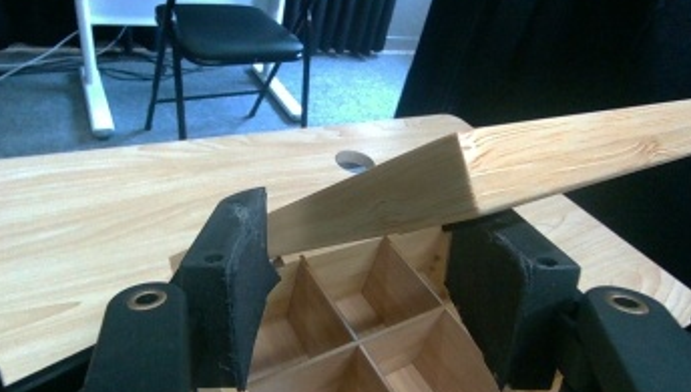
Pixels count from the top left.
Along the viewing direction, how far away is the spot at pixel x=75, y=135? Roughly is fine. Answer in a sentence.

The range from the camera to the spot at pixel x=75, y=135 is 1.4 metres.

Along the viewing direction, how far away is the spot at pixel x=195, y=7? Roughly is fine. Answer in a sentence.

The range from the camera to the spot at pixel x=195, y=7 is 1.3 metres.

Along the viewing direction, how far away is the spot at pixel x=41, y=33? Roughly is fine. Answer in a sentence.

The range from the camera to the spot at pixel x=41, y=33 is 1.7 metres.

Along the viewing direction, how far away is the spot at pixel x=611, y=49? Roughly is fine. Answer in a sentence.

The range from the camera to the spot at pixel x=611, y=49 is 1.2 metres.

Along the viewing direction, how far away is the spot at pixel x=294, y=382? Roughly is fine. Answer in a sentence.

The range from the camera to the spot at pixel x=294, y=382 is 0.2 metres.

Along the viewing direction, how far away is the spot at pixel x=617, y=210? Roughly is fine. Answer in a sentence.

The range from the camera to the spot at pixel x=617, y=210 is 1.2 metres.

Is the gap between the camera and the spot at pixel x=278, y=324 smaller than 0.77 metres? (yes/no)

yes

Taking depth into account, what's the distance between the spot at pixel x=41, y=33 and the spot at pixel x=278, y=324? Roughly is fine. Answer in a sentence.

The distance of the spot at pixel x=41, y=33 from the spot at pixel x=278, y=324 is about 2.0 metres.

